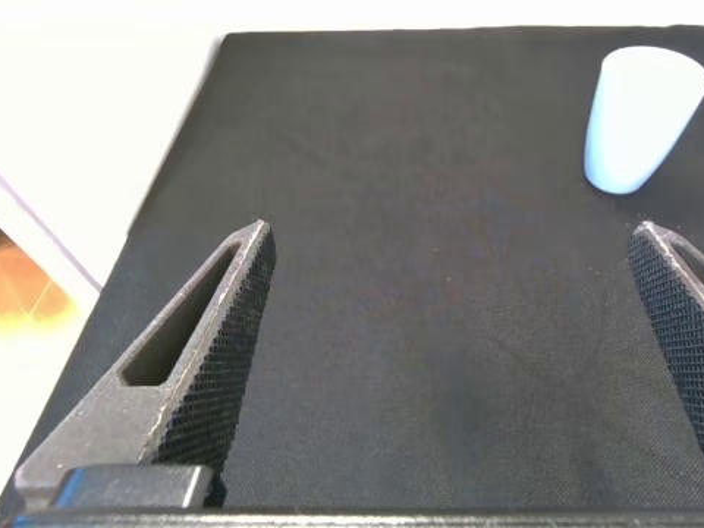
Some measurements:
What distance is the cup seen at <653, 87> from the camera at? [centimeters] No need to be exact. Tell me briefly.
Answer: 38 cm.
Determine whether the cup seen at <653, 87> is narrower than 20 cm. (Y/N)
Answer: Y
